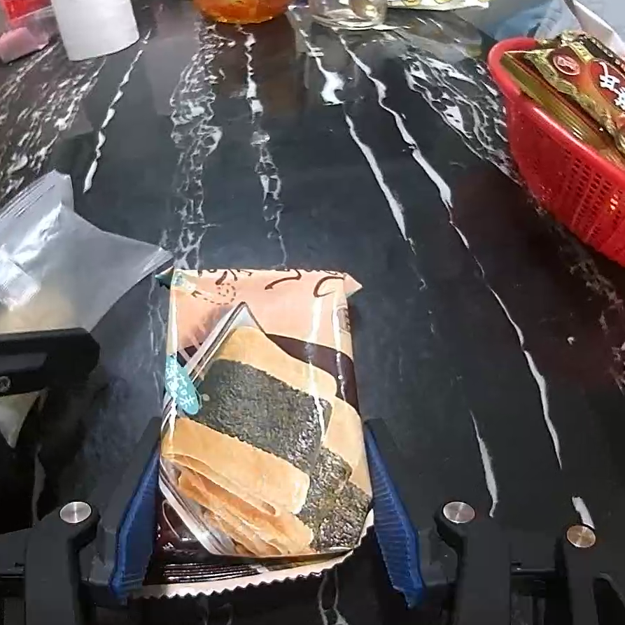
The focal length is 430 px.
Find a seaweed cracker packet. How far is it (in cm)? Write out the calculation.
Location: (262, 445)
Edge pixels: (163, 419), (362, 430)
Span in the image = sqrt((362 - 163)^2 + (430 - 419)^2) = 199 px
Physical span ≈ 4.9 cm
Distance from the camera = focal length * physical span / span in the image = 430 * 4.9 / 199 = 10.6 cm
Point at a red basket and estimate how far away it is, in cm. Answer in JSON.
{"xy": [612, 211], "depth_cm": 12.4}
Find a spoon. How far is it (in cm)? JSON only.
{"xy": [360, 3], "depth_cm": 29.8}
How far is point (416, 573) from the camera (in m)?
0.06
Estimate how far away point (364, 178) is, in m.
0.20
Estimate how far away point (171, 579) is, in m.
0.09
